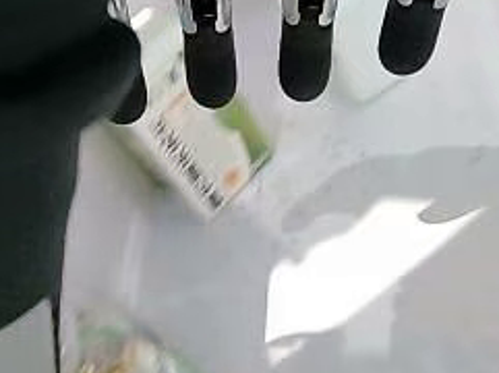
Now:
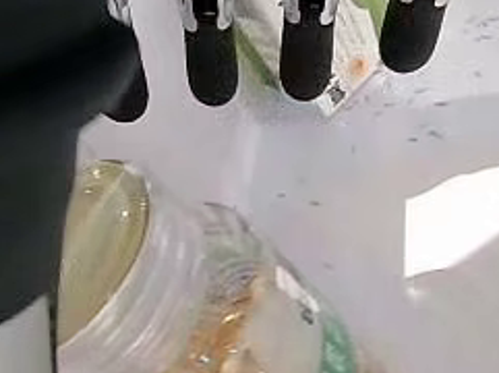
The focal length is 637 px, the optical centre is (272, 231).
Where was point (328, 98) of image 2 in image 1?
[205, 206]
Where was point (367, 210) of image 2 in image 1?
[235, 302]
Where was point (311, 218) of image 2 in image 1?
[188, 309]
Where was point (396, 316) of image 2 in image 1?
out of view
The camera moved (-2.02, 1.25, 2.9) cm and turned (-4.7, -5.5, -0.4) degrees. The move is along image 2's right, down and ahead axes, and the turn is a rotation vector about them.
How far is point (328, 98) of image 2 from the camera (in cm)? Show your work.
In image 1: (205, 206)
Lens distortion: small
Corrected for the turn = (205, 206) rotated by (4.7, 5.5, 0.4) degrees = (267, 153)
Disparity in x = 267 − 328 = -61 px
Pixels from centre = 267 − 272 = -5 px
Depth = (focal length × move right − pixels from centre × move ahead) ÷ disparity = (637 × (-2.02) − (-5) × 2.9) ÷ (-61) = (-1286.74 − (-14.5)) ÷ (-61) = -1272.24 ÷ (-61) = 20.9 cm
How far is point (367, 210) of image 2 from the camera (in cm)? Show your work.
In image 1: (235, 302)
Lens distortion: small
Corrected for the turn = (235, 302) rotated by (4.7, 5.5, 0.4) degrees = (296, 249)
Disparity in x = 296 − 367 = -71 px
Pixels from centre = 296 − 272 = 24 px
Depth = (focal length × move right − pixels from centre × move ahead) ÷ disparity = (637 × (-2.02) − 24 × 2.9) ÷ (-71) = (-1286.74 − 69.6) ÷ (-71) = -1356.34 ÷ (-71) = 19.1 cm
